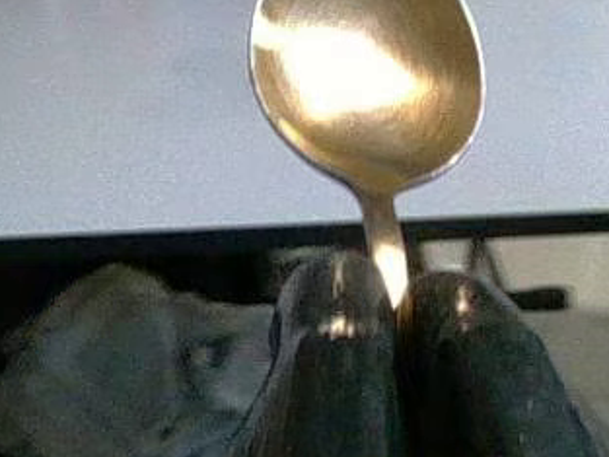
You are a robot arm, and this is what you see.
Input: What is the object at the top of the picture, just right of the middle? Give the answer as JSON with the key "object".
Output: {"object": "spoon"}
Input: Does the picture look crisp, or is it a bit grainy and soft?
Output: It looks grainy and a bit soft.
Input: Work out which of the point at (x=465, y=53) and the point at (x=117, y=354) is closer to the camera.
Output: The point at (x=465, y=53) sits closer.
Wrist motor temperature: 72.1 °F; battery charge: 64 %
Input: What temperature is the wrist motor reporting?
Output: The wrist motor is reporting 72.1 °F.
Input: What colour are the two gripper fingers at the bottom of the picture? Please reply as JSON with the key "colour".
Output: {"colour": "black"}
